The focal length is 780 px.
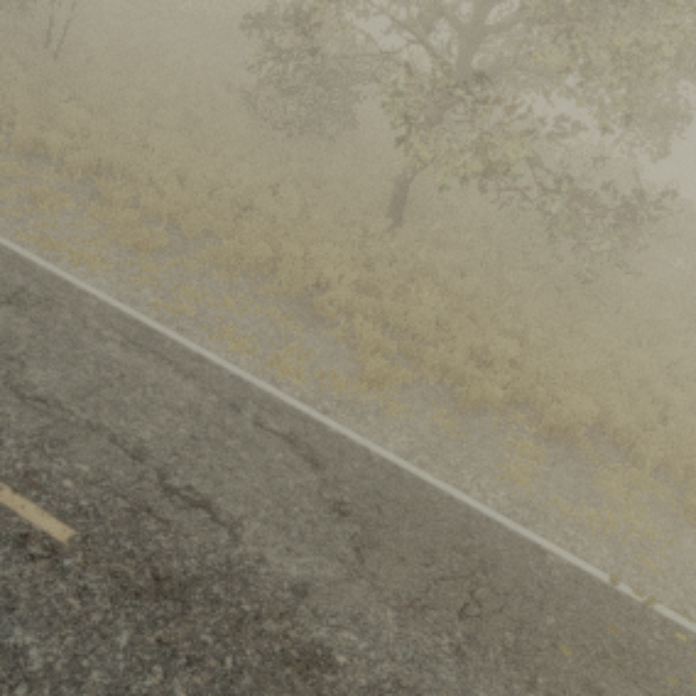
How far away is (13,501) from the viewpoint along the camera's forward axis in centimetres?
801

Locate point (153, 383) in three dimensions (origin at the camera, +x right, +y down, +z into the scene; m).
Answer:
(-2.44, 0.42, 10.15)

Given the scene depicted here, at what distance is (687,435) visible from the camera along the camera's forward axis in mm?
12496

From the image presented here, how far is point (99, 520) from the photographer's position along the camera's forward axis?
8.10 m

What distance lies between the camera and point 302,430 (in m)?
10.3

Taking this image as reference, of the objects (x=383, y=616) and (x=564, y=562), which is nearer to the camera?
(x=383, y=616)

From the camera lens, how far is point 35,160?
1492 cm

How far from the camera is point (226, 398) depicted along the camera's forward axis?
10.3 metres

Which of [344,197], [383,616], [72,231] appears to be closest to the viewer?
[383,616]

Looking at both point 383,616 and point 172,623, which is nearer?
point 172,623

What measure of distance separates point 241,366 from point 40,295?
9.56ft

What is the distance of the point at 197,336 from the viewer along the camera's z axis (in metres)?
11.6

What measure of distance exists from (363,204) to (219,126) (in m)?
4.33

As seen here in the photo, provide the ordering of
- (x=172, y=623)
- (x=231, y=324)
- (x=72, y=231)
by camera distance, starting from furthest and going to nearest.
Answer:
(x=72, y=231), (x=231, y=324), (x=172, y=623)

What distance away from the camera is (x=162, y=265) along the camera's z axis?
42.7 ft

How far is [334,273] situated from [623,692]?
7699 millimetres

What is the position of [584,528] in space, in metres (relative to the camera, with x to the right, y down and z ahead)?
(3.18, 2.38, 10.49)

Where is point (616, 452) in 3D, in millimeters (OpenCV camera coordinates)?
(4240, 1608, 12224)

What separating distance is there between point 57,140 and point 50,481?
344 inches

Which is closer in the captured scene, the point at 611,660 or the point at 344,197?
the point at 611,660

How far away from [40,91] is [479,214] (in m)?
10.5

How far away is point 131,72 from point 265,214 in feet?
26.1

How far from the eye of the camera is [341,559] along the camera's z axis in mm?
8547
